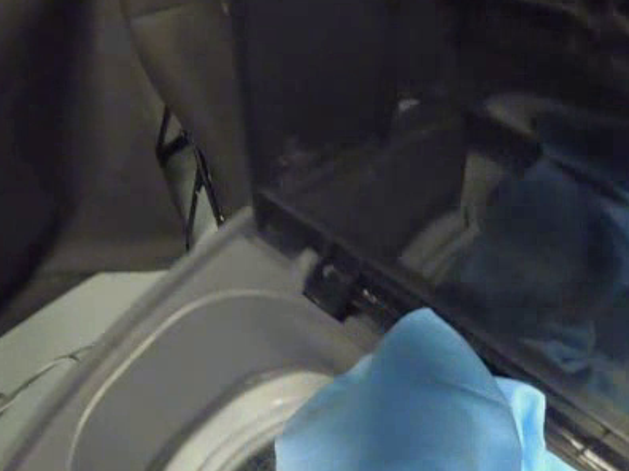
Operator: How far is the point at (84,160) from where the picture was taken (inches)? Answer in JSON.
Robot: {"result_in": 37.9}
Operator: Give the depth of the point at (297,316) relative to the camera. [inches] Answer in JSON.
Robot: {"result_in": 10.3}
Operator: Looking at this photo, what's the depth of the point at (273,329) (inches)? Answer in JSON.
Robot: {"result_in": 10.5}
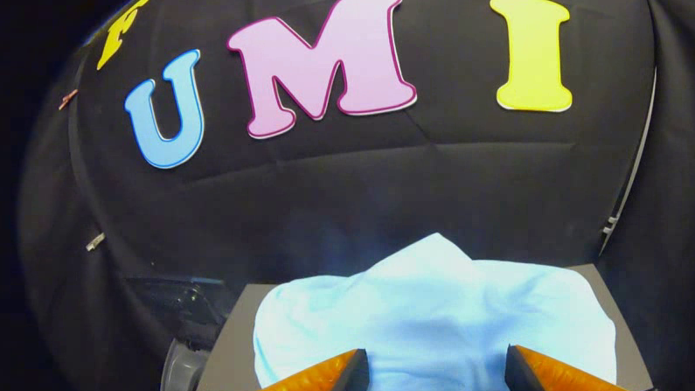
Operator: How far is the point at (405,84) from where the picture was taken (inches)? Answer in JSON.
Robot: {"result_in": 18.8}
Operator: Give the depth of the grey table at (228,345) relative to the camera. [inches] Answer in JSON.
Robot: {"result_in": 9.1}
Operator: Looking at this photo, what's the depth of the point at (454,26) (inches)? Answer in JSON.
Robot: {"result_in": 15.8}
